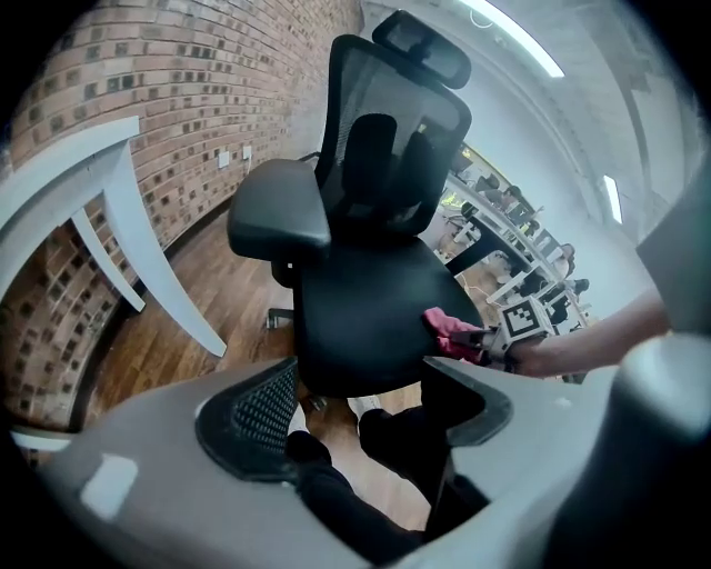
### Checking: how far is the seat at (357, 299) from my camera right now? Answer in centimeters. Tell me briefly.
It's 32.6 centimeters away.

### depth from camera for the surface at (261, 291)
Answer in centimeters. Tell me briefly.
Approximately 76.6 centimeters.

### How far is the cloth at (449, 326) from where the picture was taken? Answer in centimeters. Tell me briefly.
Roughly 34.9 centimeters from the viewpoint.

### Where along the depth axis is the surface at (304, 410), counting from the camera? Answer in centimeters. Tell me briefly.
I'd estimate 53.0 centimeters.

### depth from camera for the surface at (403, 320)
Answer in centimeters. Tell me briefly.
Around 33.8 centimeters.

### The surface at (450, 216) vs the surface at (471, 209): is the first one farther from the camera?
Yes.

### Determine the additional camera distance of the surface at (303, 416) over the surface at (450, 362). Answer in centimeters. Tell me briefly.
Close to 42.0 centimeters.

